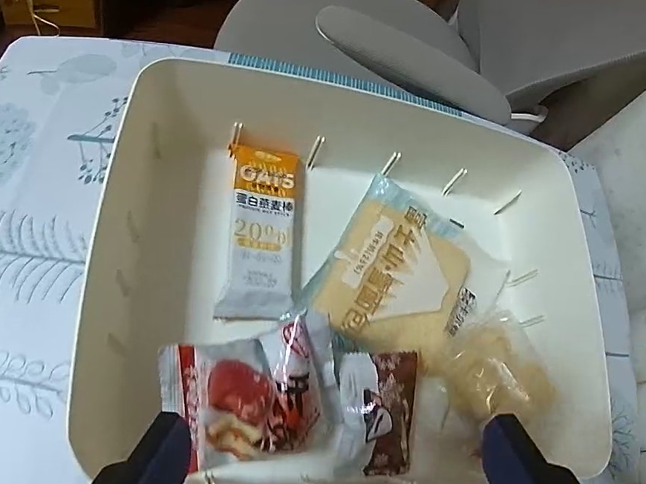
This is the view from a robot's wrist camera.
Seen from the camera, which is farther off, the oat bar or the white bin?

The oat bar

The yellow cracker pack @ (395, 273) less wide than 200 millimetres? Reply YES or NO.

YES

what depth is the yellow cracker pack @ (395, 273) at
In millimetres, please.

About 307 millimetres

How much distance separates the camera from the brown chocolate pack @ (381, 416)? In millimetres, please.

About 276 millimetres

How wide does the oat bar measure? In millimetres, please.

About 42 millimetres

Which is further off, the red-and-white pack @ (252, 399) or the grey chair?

The grey chair

